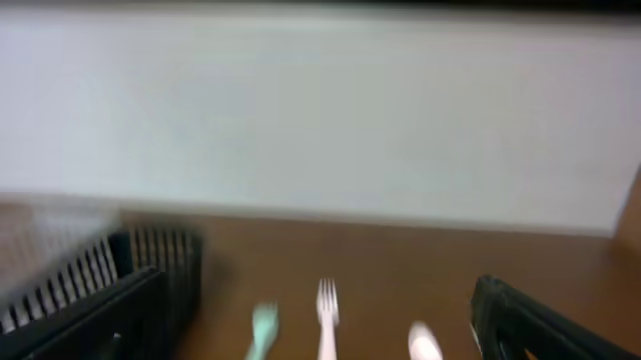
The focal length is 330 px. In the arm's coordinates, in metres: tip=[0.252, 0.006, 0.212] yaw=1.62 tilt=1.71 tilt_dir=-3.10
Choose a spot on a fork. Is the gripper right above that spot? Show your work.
Fork: at (326, 300)
Spot straight below the gripper: below the image
Offset right in the image ≈ 0.005 m
Offset up in the image ≈ 0.278 m
Image right, in the arm's axes = (cos(yaw), sin(yaw)) = (cos(1.62), sin(1.62)) = (-0.049, 0.999)
Image up, in the arm's axes = (-sin(yaw), cos(yaw)) = (-0.999, -0.049)
Move = offset right · image right + offset up · image up = 0.005 · (-0.049, 0.999) + 0.278 · (-0.999, -0.049) = (-0.278, -0.009) m
Goal = tip + move = (0.252, 0.006) + (-0.278, -0.009) = (-0.026, -0.003) m
Distance to move = √((-0.278)² + (-0.009)²) = 0.278 m
Lined up (within 0.02 m)? 0.278 ≥ 0.02, so no
